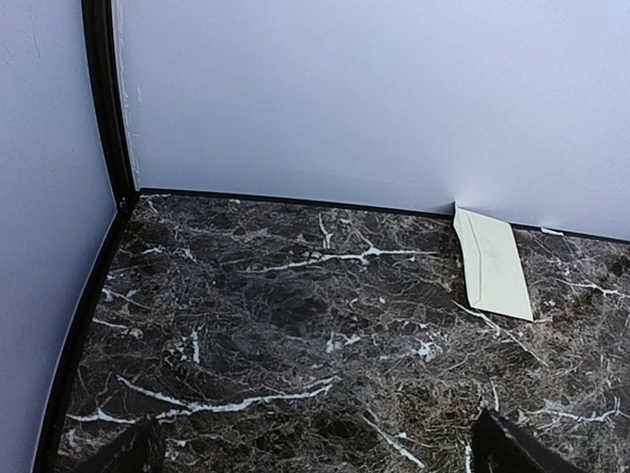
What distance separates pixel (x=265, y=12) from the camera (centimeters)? 38.8 cm.
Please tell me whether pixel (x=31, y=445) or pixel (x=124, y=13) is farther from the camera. Pixel (x=124, y=13).
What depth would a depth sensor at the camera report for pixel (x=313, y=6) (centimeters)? 38.6 cm.
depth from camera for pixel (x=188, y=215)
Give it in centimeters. 50.9 cm.
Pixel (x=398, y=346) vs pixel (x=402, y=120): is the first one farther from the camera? No.
